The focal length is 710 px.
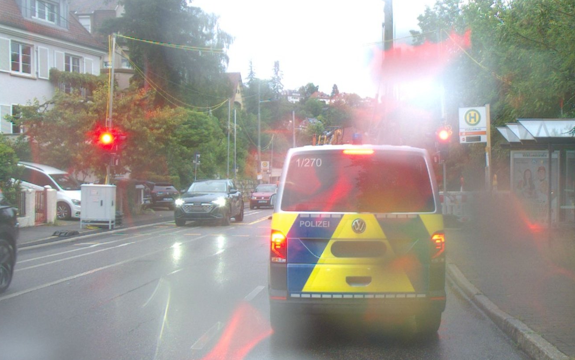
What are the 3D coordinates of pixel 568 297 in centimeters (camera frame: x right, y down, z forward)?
(368, 148, 912)

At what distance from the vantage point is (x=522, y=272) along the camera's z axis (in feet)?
38.1

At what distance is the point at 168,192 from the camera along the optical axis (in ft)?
121

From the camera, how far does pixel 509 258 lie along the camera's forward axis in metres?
13.7

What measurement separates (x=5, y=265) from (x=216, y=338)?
13.7 ft

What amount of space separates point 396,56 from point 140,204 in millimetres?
31351

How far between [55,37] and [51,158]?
11.0 metres

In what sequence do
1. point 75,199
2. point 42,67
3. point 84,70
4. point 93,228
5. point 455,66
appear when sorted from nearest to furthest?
point 93,228 → point 75,199 → point 455,66 → point 42,67 → point 84,70

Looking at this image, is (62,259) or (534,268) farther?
(62,259)

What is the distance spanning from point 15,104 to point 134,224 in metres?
13.7

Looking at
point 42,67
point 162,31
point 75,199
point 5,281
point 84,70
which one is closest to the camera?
point 5,281

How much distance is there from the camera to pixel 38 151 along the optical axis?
34.4m

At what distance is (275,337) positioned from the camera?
691 centimetres

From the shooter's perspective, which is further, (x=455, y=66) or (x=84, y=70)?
(x=84, y=70)

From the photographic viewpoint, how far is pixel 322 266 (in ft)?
22.8

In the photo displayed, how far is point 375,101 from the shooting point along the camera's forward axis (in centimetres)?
5725

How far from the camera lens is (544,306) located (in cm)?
852

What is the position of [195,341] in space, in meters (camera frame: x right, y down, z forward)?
(-0.92, 1.53, 7.21)

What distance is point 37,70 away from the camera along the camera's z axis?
3775 cm

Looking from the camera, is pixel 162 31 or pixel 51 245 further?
pixel 162 31

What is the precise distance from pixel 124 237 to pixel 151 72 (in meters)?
33.2

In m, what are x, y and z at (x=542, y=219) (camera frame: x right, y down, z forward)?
(6.80, 1.00, 18.59)

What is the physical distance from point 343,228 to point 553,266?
698 cm
